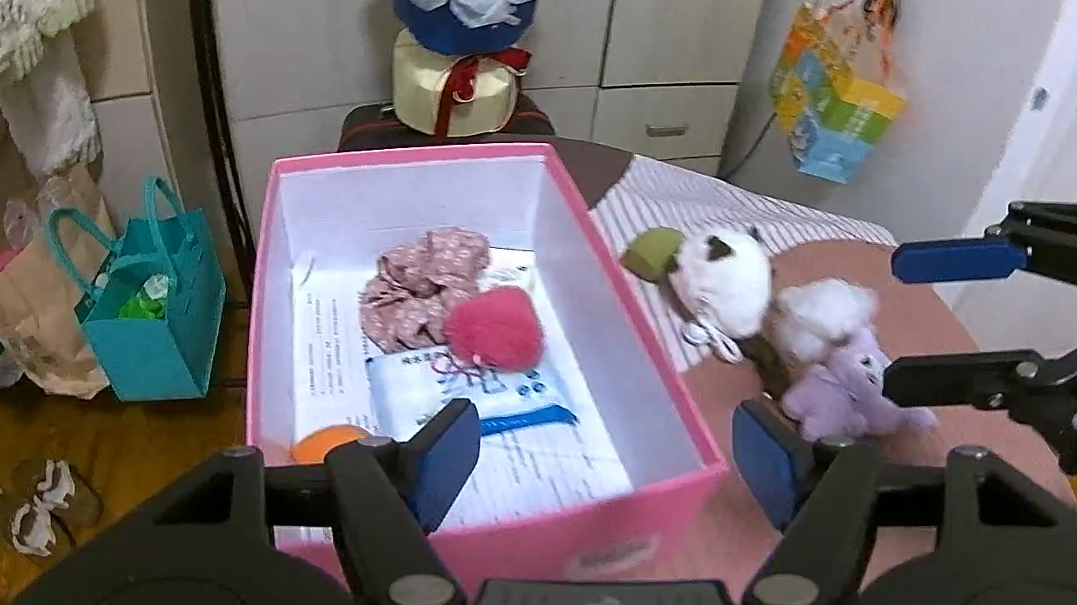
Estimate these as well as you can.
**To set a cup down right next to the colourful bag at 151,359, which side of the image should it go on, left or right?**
Left.

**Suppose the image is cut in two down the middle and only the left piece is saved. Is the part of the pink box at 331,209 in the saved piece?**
Yes.

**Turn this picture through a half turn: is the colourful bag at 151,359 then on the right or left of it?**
Right.

